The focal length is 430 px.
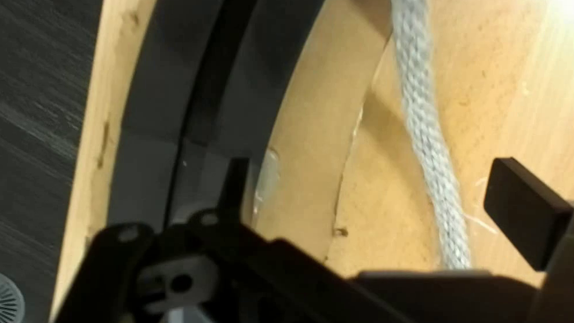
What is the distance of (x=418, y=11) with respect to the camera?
0.23 m

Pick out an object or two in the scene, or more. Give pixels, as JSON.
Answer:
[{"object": "rope", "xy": [416, 77]}, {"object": "board", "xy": [256, 77]}]

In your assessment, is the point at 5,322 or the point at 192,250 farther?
the point at 5,322

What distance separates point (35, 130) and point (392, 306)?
135.5 centimetres

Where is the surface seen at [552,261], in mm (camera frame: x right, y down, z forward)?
(57, 21, 90)

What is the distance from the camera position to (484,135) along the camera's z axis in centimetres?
28.3

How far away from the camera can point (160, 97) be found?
0.20 meters

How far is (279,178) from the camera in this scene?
0.935ft

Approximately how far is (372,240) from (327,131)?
8.2cm

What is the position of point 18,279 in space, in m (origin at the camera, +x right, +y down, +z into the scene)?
(-0.785, 0.347, 1.265)

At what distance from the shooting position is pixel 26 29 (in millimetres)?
1185

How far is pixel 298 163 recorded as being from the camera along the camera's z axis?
0.933 feet

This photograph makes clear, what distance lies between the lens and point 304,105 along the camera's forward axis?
278 mm

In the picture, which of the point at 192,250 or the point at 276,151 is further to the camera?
the point at 276,151

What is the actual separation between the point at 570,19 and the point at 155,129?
26.5 centimetres

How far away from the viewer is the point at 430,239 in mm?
297

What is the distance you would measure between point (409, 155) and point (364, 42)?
0.08 m
